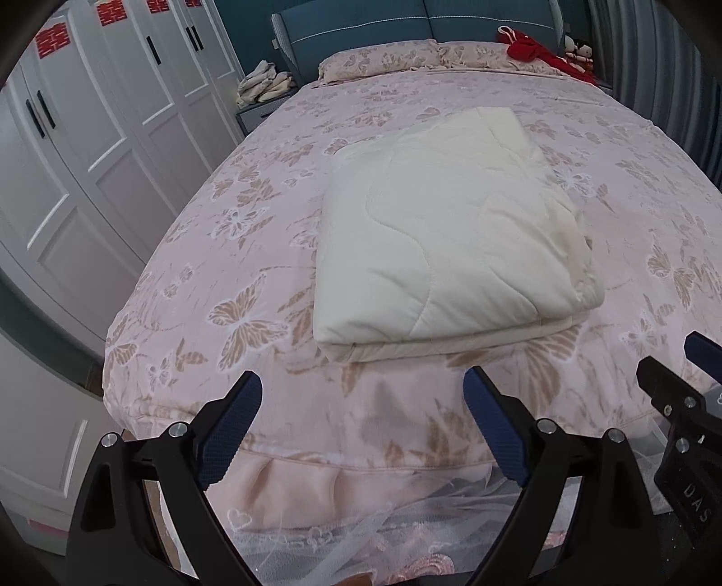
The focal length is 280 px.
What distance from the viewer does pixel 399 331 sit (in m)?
0.193

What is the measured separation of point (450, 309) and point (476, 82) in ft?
3.681

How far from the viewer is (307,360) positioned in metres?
0.271

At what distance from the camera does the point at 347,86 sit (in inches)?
41.17

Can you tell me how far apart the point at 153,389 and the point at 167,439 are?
32.7 cm

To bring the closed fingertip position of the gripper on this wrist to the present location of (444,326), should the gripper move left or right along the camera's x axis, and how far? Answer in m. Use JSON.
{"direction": "right", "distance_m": 0.058}

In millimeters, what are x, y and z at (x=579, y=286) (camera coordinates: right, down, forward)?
(161, -5, 158)

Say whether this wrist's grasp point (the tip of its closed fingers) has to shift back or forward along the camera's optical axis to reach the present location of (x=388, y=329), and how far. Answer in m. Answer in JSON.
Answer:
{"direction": "forward", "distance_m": 0.063}

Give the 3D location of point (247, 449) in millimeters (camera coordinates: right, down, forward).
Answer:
(-108, 149, 221)

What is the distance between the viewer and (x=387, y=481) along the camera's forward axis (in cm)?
19.2

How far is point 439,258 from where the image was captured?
0.606 ft

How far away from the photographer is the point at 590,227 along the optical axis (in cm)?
28.7

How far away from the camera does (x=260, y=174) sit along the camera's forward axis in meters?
0.579

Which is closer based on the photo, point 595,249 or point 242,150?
point 595,249

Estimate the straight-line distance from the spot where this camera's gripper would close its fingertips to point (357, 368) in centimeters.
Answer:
12.8

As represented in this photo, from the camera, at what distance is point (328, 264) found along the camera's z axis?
0.224 meters

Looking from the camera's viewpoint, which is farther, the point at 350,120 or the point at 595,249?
the point at 350,120

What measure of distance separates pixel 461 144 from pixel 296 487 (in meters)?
0.349

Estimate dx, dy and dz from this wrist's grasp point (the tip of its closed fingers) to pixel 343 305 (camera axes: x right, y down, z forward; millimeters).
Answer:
(-12, -26, 68)

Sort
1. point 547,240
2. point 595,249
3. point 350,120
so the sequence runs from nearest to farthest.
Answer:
1. point 547,240
2. point 595,249
3. point 350,120

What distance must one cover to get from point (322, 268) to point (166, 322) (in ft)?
0.987

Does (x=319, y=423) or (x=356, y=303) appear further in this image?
(x=319, y=423)

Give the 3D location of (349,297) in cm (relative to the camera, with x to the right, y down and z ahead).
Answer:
(-0.9, 0.3, 19.9)

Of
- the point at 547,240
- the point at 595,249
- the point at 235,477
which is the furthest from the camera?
the point at 595,249

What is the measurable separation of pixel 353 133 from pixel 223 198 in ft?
1.161

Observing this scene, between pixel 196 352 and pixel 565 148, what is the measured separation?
0.769 metres

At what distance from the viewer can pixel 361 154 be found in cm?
29.6
